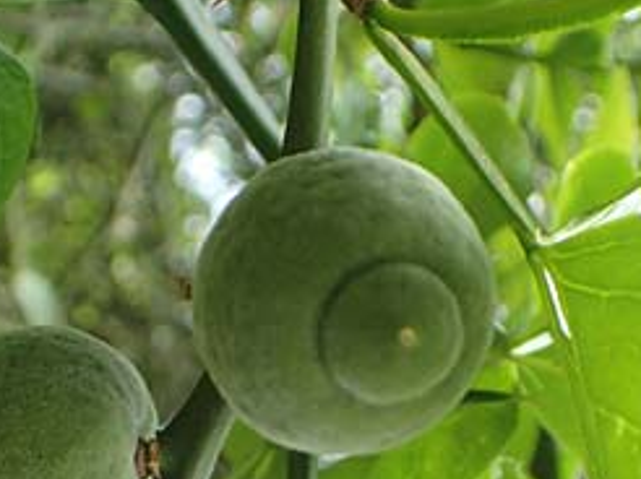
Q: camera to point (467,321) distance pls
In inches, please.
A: 11.6
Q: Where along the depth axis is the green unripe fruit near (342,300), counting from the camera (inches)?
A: 11.3
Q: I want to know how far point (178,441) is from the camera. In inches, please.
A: 12.5
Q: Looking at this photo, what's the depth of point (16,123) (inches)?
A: 12.7
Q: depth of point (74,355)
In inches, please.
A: 12.0
